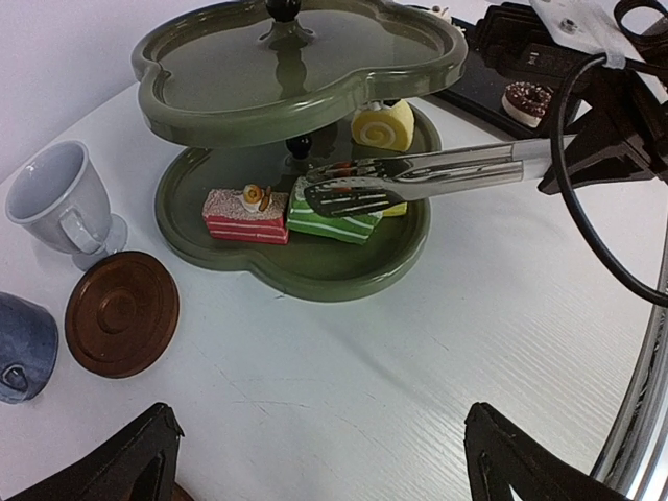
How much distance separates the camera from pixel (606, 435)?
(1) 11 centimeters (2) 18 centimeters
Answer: (2) 18 centimeters
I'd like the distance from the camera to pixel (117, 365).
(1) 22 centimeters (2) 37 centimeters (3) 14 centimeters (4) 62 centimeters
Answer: (1) 22 centimeters
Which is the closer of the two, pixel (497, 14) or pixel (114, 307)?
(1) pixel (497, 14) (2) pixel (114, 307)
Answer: (1) pixel (497, 14)
